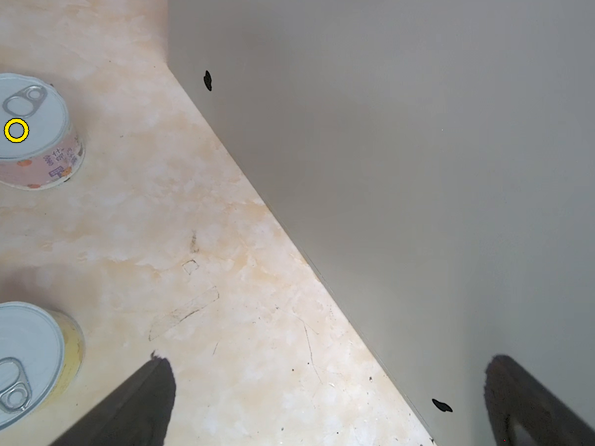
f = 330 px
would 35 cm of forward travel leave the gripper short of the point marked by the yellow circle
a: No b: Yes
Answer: a
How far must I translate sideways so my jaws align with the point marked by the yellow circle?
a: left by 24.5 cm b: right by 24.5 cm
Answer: a
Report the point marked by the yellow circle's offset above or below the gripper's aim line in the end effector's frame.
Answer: Up by 0.9 cm
